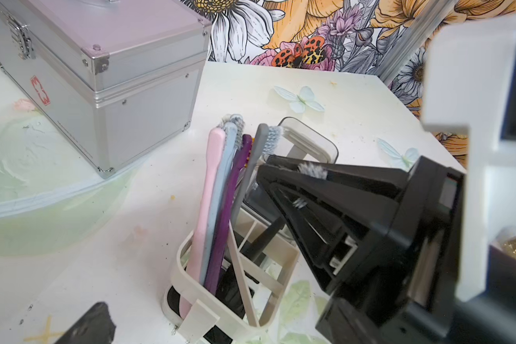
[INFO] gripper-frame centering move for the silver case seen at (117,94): 0.104 m left, 0.031 m up
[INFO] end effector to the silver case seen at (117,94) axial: 0.201 m
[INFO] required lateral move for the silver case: Left
